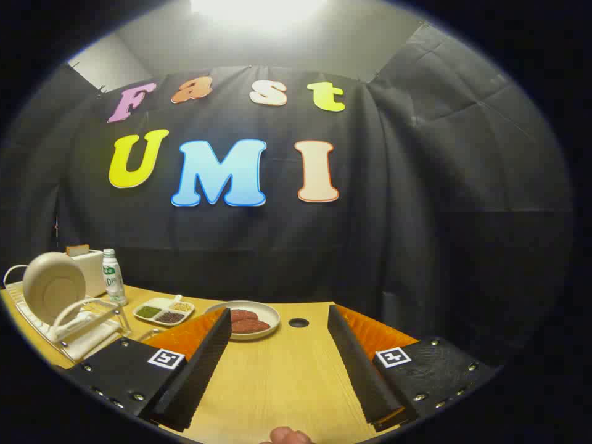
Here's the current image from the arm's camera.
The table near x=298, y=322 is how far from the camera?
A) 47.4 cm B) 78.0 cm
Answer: A
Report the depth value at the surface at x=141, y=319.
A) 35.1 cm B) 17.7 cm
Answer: A
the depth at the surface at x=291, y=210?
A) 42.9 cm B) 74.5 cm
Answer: B
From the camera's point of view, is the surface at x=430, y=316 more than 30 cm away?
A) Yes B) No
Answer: A
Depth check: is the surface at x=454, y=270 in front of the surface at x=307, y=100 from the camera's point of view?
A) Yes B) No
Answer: A
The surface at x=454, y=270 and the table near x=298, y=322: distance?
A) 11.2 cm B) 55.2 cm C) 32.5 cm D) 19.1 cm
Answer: B
